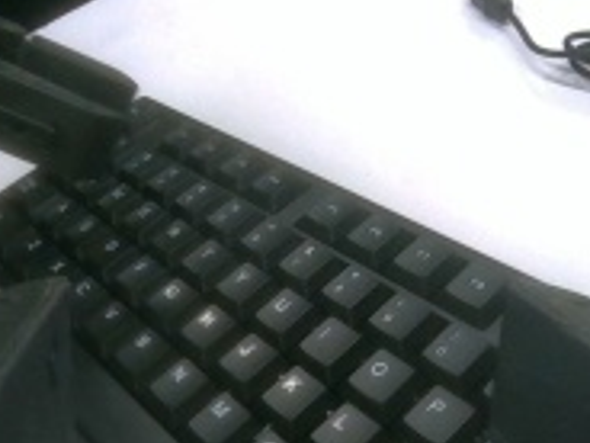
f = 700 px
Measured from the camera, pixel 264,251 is 22.9 cm away.
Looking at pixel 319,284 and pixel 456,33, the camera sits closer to pixel 319,284.
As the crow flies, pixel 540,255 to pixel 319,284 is 7.7 cm.
